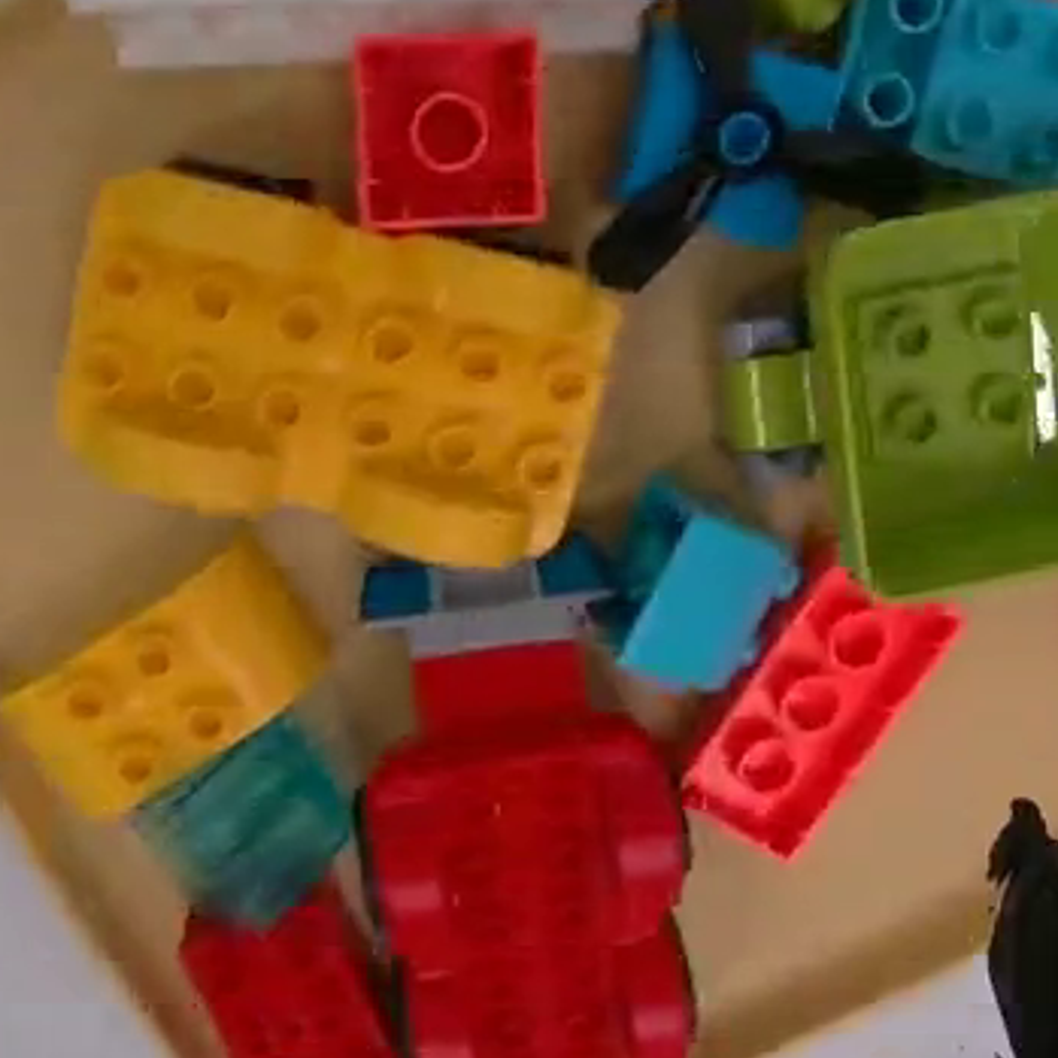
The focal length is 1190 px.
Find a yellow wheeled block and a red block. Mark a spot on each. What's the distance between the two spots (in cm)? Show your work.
Yellow wheeled block: pixel (265, 350), depth ≈ 21.3 cm
Red block: pixel (447, 104), depth ≈ 20.6 cm
Gap across the image ≈ 5.3 cm
Depth gap = 21.3 - 20.6 = 0.7 cm
Distance = √(gap across the image² + depth gap²) = √(5.3² + 0.7²) = 5.3 cm
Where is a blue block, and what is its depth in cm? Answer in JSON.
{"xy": [1001, 83], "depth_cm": 21.2}
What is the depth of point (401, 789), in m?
0.219
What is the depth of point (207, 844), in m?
0.234
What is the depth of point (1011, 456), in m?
0.216
